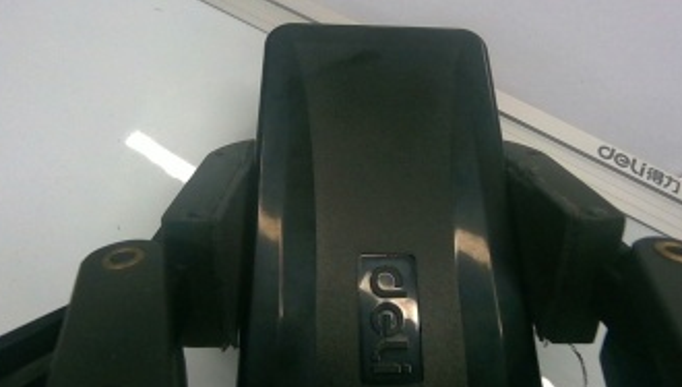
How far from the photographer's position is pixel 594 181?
0.117 m

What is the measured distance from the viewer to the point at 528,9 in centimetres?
15.5

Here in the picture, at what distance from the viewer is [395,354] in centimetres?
7.1

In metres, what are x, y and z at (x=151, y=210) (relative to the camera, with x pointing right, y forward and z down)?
(-0.048, 0.113, 0.004)

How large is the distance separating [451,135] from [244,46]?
0.249 feet

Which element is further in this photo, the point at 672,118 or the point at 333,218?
the point at 672,118

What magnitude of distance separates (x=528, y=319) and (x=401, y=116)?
0.140 ft

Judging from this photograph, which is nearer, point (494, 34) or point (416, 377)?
point (416, 377)

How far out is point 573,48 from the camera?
149 mm

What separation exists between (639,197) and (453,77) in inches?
2.55

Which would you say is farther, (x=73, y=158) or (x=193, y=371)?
(x=73, y=158)

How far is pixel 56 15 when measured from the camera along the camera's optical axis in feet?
0.443

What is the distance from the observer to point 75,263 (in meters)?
0.107

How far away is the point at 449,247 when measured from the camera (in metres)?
0.078

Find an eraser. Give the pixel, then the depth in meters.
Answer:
(373, 243), 0.078 meters

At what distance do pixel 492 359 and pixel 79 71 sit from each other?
130mm

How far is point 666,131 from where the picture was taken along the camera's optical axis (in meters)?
0.138

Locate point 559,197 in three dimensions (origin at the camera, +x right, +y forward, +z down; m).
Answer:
(0.035, 0.073, 0.001)
